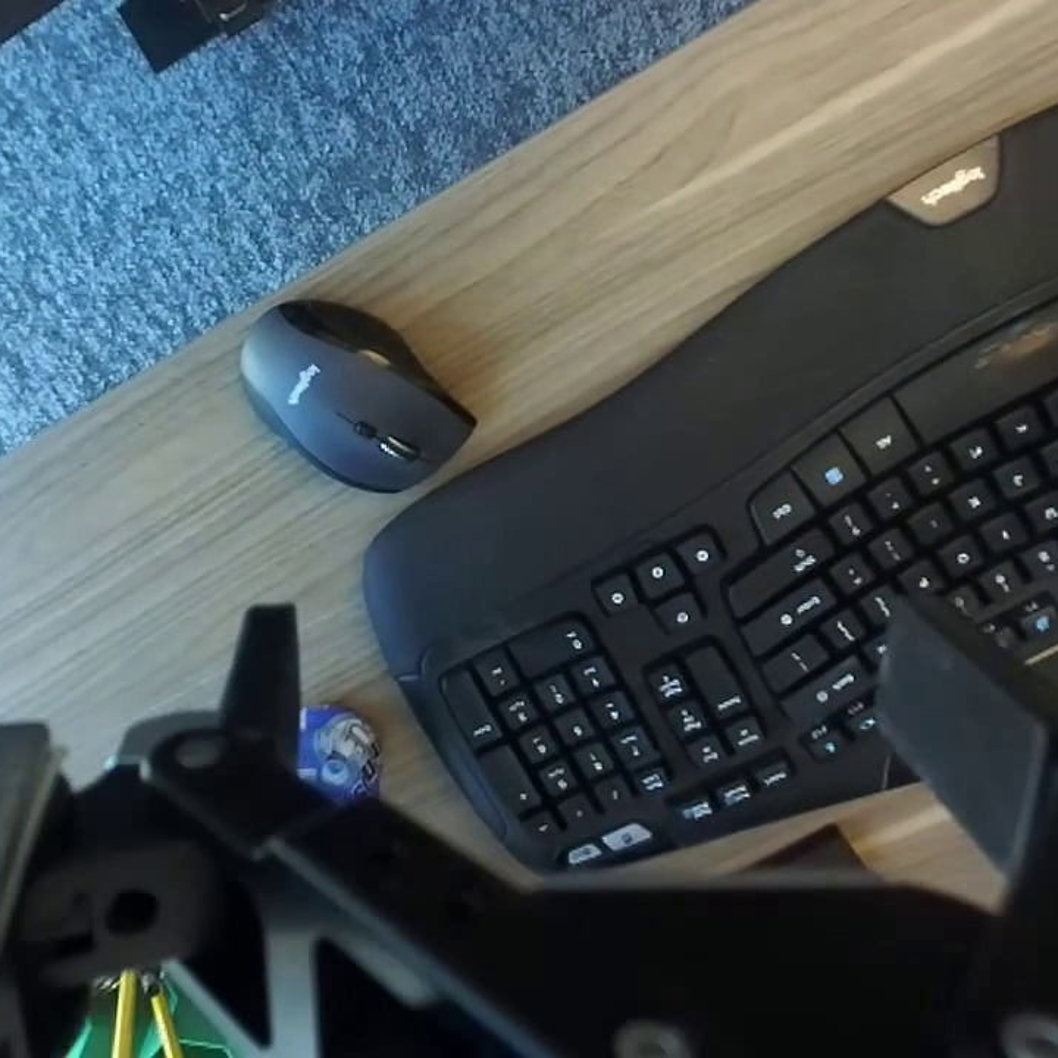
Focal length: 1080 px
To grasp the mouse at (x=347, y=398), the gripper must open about 7 centimetres.
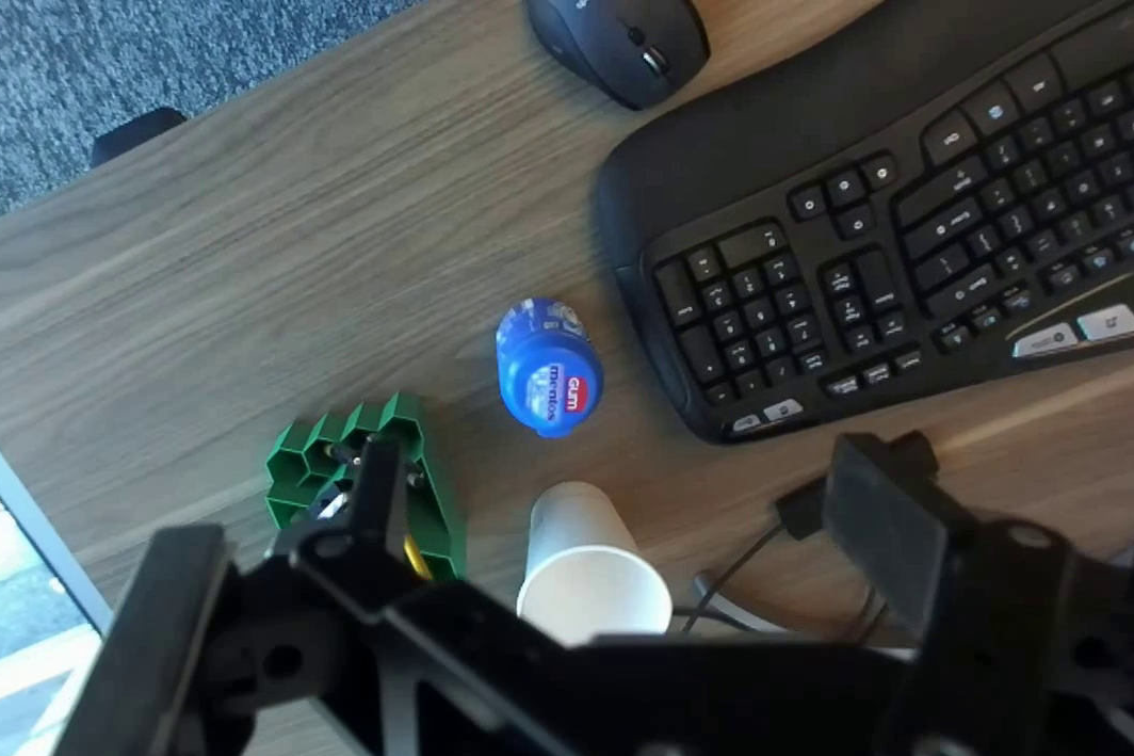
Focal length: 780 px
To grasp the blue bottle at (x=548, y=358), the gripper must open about 5 centimetres.
